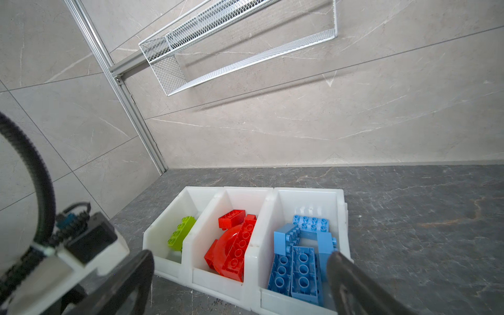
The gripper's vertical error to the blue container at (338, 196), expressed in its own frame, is 9.4 cm down.
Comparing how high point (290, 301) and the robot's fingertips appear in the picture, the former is lower.
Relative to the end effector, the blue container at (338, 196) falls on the right.
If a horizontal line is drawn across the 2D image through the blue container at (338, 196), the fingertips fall below it.
